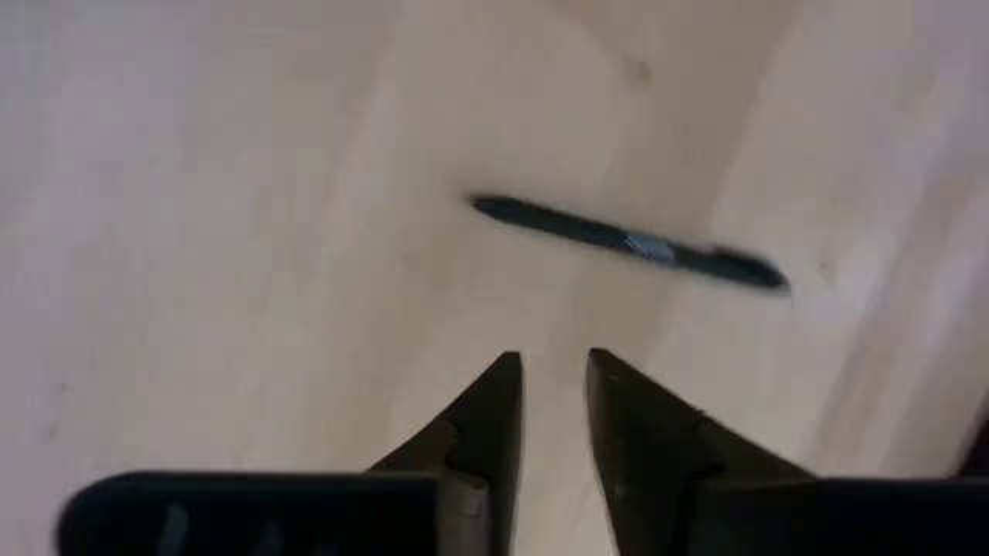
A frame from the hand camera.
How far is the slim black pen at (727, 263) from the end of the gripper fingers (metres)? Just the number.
0.138
